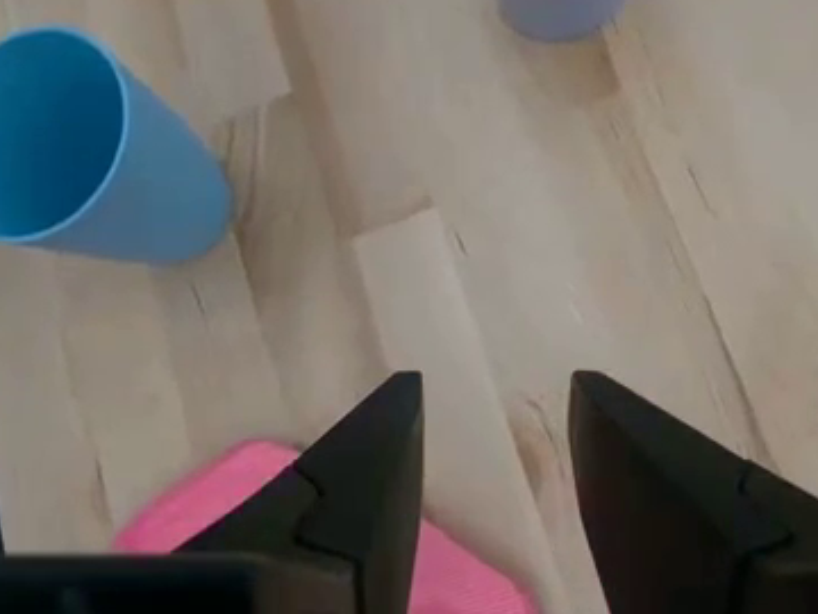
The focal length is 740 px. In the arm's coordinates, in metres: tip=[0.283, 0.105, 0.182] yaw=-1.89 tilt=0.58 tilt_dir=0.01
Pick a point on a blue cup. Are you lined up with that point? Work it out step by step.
Blue cup: pixel (76, 169)
Where the gripper would land: (565, 407)
Gap right in the image ≈ -0.205 m
Gap up in the image ≈ 0.102 m
Image right, in the arm's axes = (cos(yaw), sin(yaw)) = (cos(-1.89), sin(-1.89)) = (-0.314, -0.949)
Image up, in the arm's axes = (-sin(yaw), cos(yaw)) = (0.949, -0.314)
Move = gap right × image right + gap up × image up = -0.205 × (-0.314, -0.949) + 0.102 × (0.949, -0.314) = (0.161, 0.163) m
Goal = tip + move = (0.283, 0.105) + (0.161, 0.163) = (0.444, 0.268) m
Length of the move = √(0.161² + 0.163²) = 0.229 m
Lined up (within 0.02 m)? 0.229 ≥ 0.02, so no
